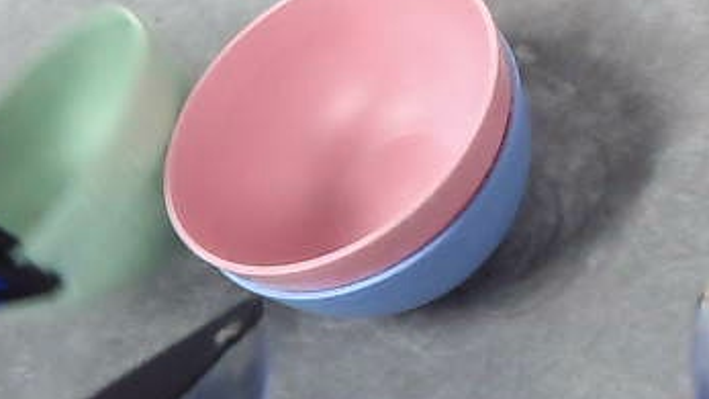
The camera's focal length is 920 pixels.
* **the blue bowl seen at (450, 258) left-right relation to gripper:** Left.
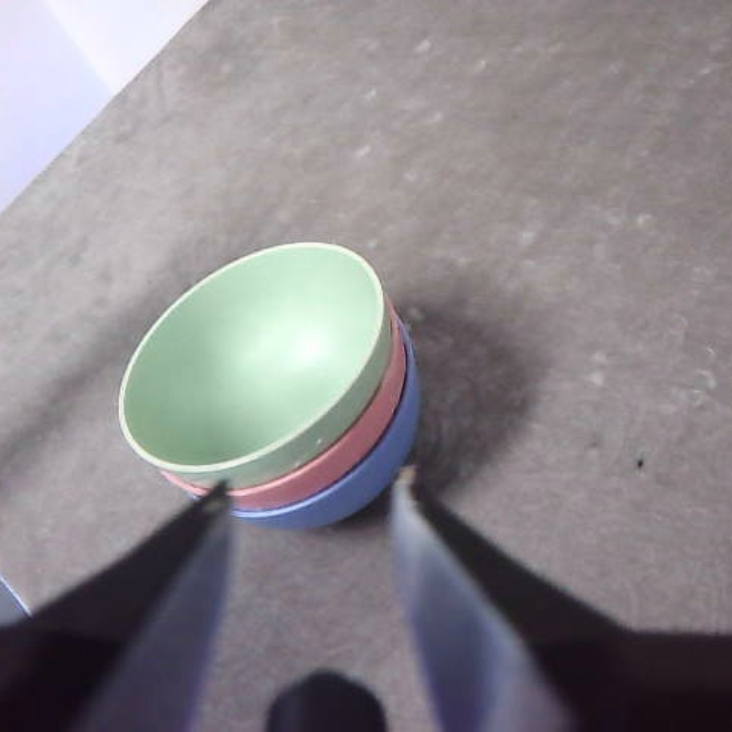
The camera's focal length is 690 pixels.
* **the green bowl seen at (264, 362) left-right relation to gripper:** Left.
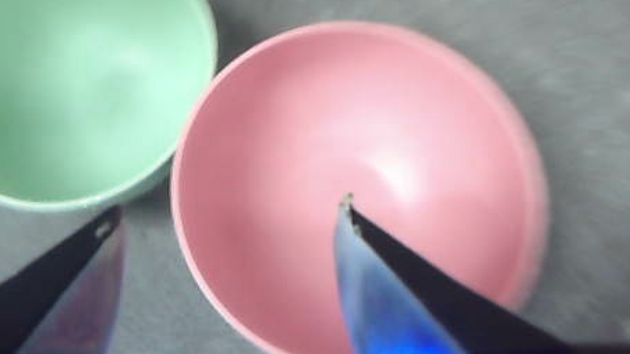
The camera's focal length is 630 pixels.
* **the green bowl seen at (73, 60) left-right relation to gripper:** Left.
